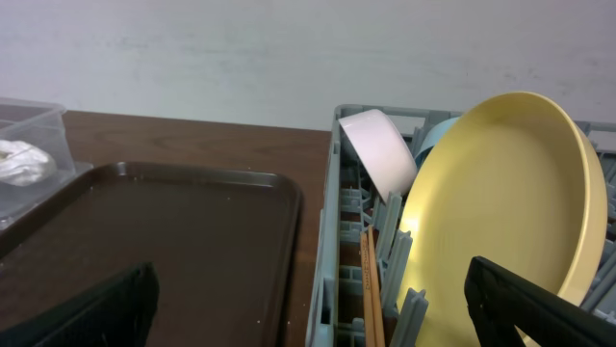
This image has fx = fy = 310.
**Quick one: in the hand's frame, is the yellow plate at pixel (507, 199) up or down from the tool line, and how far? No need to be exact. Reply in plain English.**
For the arm to point straight at the yellow plate at pixel (507, 199), its up/down shift in the gripper's frame is 36 mm down.

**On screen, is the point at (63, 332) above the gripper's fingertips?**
No.

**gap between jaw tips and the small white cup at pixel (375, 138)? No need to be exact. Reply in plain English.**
The distance from the fingertips to the small white cup at pixel (375, 138) is 253 mm.

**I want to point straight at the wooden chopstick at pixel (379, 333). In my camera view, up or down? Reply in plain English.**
Seen from the hand camera, aiming at the wooden chopstick at pixel (379, 333) calls for a shift down.

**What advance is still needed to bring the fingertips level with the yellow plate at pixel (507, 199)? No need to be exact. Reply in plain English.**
Along the gripper's pointing direction, the yellow plate at pixel (507, 199) lies ahead of the fingertips by 119 mm.

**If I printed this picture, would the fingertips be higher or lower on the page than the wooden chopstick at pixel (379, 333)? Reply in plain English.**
The fingertips are higher in the picture.

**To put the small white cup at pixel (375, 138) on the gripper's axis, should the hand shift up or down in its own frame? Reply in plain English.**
In the gripper frame, the vertical direction toward the small white cup at pixel (375, 138) is down.

